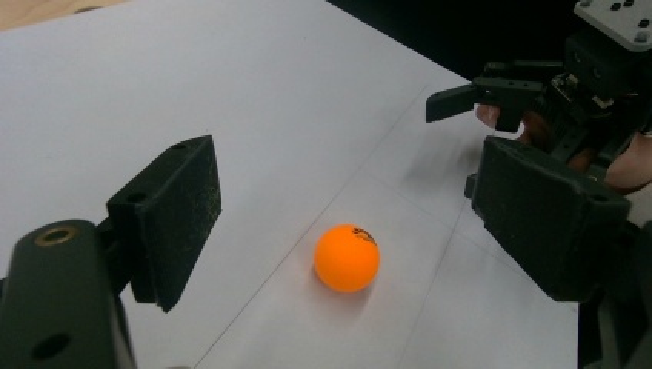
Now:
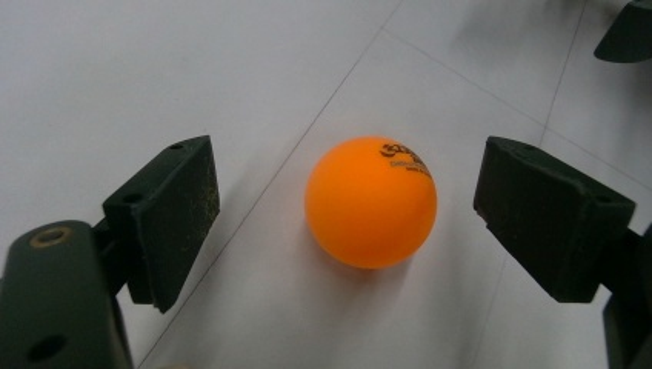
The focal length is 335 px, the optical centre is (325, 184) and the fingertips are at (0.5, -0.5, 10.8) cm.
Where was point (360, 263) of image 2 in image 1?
[341, 287]
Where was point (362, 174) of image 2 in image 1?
[343, 240]
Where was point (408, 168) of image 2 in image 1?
[364, 239]
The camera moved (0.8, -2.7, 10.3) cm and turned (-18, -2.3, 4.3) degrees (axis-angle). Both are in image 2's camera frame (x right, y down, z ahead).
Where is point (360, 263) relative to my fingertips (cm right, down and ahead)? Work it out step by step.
Match in image 1: (341, 287)
Lens distortion: small
Without the rotation = (341, 287) rotated by (18, 2.3, -4.3) degrees = (357, 177)
Shift in y = 177 - 263 = -86 px
Pixels from centre = 177 - 184 = -7 px
Depth = (focal length · move down - pixels from centre · move ahead) / shift = (335 · (-2.7) - (-7) · 10.3) / (-86) = (-904.5 - (-72.1)) / (-86) = -832.4 / (-86) = 9.7 cm
Right of the camera = (x - centre x) · depth / focal length = (360 - 325) · 9.7 / 335 = 1.0 cm
Down from the camera = (y - centre y) · depth / focal length = (263 - 184) · 9.7 / 335 = 2.3 cm
From the fingertips = (right, down, depth) - fingertips = (1.0, 2.3, 9.7) - (0.5, -0.5, 10.8) = (0.5, 2.8, -1.1) cm
If I closed now, would that point be between the fingertips? no
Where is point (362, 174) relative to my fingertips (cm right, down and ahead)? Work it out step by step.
Match in image 1: (343, 240)
Lens distortion: small
Without the rotation = (343, 240) rotated by (18, 2.3, -4.3) degrees = (357, 132)
Shift in y = 132 - 174 = -42 px
Pixels from centre = 132 - 184 = -52 px
Depth = (focal length · move down - pixels from centre · move ahead) / shift = (335 · (-2.7) - (-52) · 10.3) / (-42) = (-904.5 - (-535.6)) / (-42) = -368.9 / (-42) = 8.8 cm
Right of the camera = (x - centre x) · depth / focal length = (362 - 325) · 8.8 / 335 = 1.0 cm
Down from the camera = (y - centre y) · depth / focal length = (174 - 184) · 8.8 / 335 = -0.3 cm
From the fingertips = (right, down, depth) - fingertips = (1.0, -0.3, 8.8) - (0.5, -0.5, 10.8) = (0.5, 0.2, -2.0) cm
If I closed now, would that point be between the fingertips? yes
